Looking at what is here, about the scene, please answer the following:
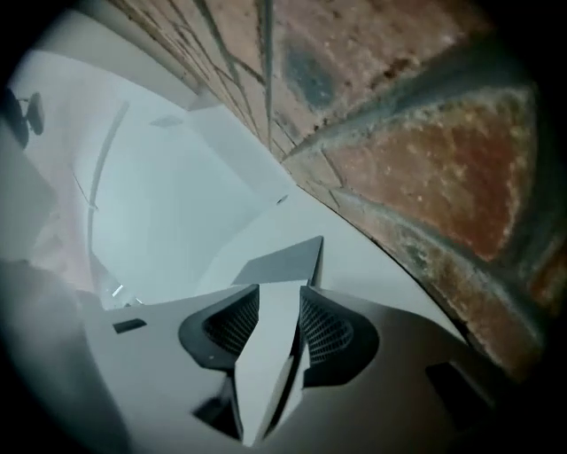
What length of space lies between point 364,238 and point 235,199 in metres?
0.642

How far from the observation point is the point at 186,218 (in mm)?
694

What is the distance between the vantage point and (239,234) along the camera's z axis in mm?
699

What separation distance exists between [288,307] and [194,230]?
2.572ft

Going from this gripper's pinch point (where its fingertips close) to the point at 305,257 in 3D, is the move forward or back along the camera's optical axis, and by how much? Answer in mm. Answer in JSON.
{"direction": "forward", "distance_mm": 92}

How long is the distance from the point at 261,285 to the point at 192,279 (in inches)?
31.63

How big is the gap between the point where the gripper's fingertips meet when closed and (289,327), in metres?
0.064

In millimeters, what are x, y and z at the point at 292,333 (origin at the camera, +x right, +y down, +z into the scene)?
(10, 114, 116)

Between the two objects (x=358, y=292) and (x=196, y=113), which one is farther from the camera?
(x=196, y=113)

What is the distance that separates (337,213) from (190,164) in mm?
751

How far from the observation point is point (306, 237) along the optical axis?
0.775ft

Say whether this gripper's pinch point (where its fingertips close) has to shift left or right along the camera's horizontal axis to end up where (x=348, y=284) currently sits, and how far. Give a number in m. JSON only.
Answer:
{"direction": "right", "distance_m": 0.073}

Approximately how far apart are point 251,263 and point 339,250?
0.229 meters

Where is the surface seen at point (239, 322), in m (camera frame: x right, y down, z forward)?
(-0.027, 0.062, 0.071)

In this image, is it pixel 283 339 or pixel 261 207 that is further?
pixel 261 207

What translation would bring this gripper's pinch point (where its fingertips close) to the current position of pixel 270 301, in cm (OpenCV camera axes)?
(-1.1, 5.7, 6.9)

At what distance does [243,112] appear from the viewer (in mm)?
263

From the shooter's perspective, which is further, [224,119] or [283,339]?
[224,119]

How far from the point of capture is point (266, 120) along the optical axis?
0.550 feet

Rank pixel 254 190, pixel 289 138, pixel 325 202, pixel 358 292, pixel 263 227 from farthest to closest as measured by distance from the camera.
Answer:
pixel 254 190 → pixel 263 227 → pixel 325 202 → pixel 289 138 → pixel 358 292

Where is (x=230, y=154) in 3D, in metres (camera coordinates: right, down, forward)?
(-0.250, -0.333, 0.578)

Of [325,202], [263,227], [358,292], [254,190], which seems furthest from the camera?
[254,190]

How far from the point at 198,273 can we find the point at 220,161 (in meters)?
0.688

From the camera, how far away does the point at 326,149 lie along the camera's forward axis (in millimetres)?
91

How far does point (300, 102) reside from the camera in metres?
0.065

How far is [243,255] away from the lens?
0.410 meters

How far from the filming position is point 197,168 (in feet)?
1.975
